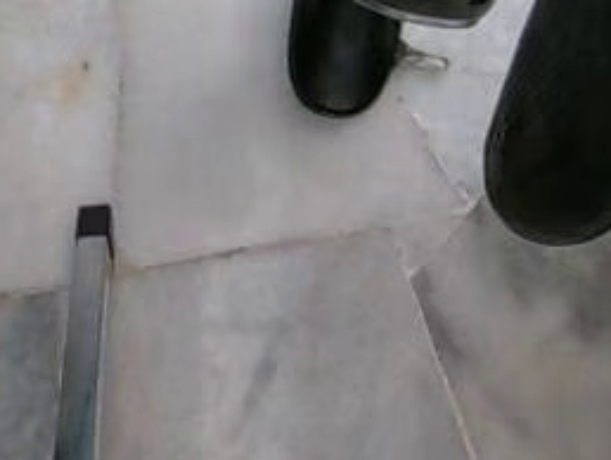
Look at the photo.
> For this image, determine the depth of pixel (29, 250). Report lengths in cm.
approx. 61.3 centimetres
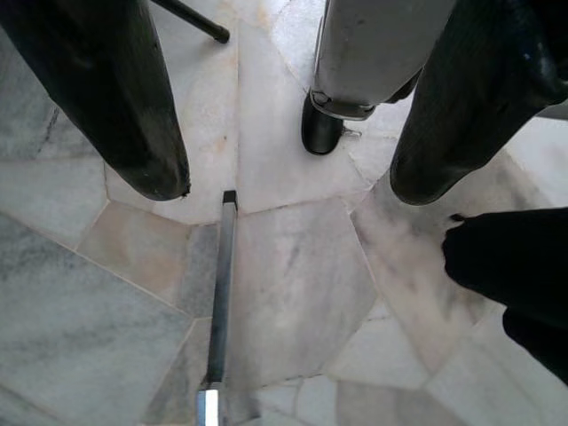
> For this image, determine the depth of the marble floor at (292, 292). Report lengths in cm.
approx. 63.2 centimetres
